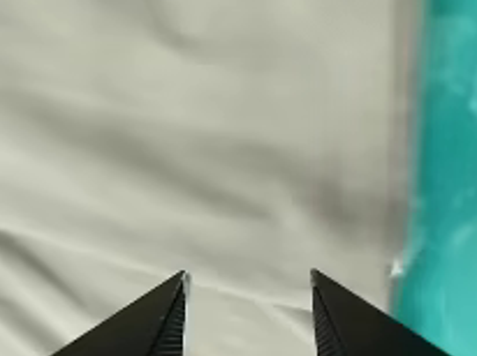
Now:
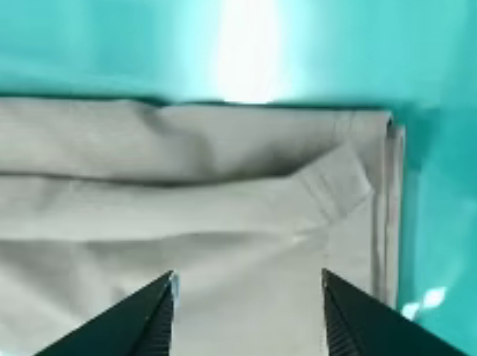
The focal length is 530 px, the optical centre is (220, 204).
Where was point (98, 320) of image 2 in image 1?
on the gripper
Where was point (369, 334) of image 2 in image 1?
on the gripper
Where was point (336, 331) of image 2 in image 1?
on the gripper
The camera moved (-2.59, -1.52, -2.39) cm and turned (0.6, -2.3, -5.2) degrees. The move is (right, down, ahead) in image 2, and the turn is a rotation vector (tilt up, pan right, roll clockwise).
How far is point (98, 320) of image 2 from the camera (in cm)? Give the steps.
Same point in image 1: it moves with the camera, so can't triangulate
Estimated depth ≈ 13.0 cm
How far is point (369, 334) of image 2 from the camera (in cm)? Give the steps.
Same point in image 1: it moves with the camera, so can't triangulate
Estimated depth ≈ 12.0 cm
